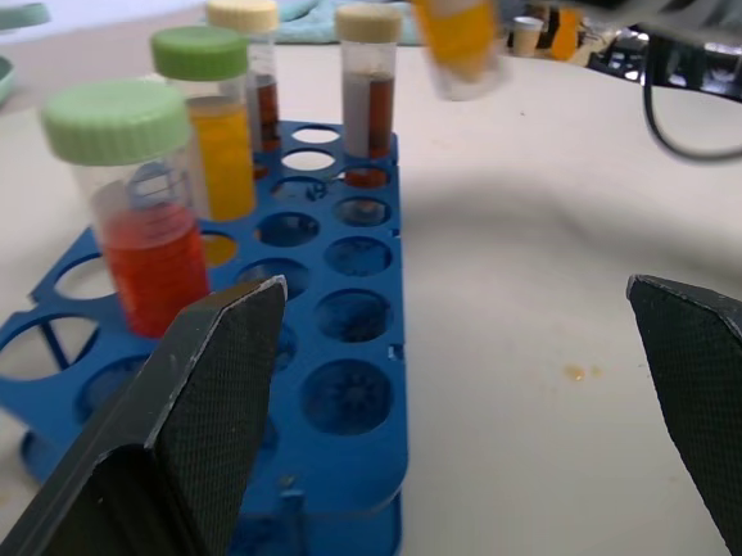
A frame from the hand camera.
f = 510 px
Prompt: between the green cap at pixel 189,54 and the blue rack which is further from camera
Use a full sentence.
Response: When the green cap at pixel 189,54 and the blue rack are compared by camera distance, the farther is the green cap.

Prompt: The green cap at pixel 189,54 — how wide is it in reality? A rough figure will do. Use a full sentence.
Response: A gripper closing on the green cap at pixel 189,54 needs an opening of about 3 cm.

Prompt: What's the distance between the green cap at pixel 189,54 and the blue rack at pixel 331,460? A rough figure will do. Use a full sentence.
Response: The direct distance between the green cap at pixel 189,54 and the blue rack at pixel 331,460 works out to 15 cm.

